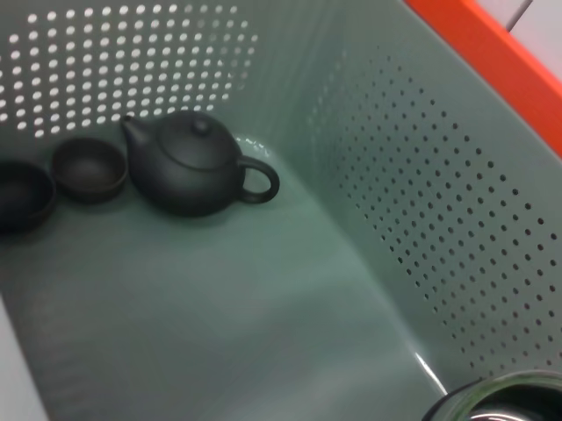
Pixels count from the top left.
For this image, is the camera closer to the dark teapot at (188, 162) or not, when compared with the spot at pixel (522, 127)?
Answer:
Nope.
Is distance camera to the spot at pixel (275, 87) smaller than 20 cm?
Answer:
Nope.
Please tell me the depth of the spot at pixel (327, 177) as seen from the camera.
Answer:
Roughly 42 cm.
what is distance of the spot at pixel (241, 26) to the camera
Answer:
Roughly 36 cm.
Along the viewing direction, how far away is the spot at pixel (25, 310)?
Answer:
Roughly 31 cm.
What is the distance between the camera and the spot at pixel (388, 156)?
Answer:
Roughly 36 cm.
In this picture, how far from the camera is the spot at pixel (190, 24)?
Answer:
Roughly 34 cm.
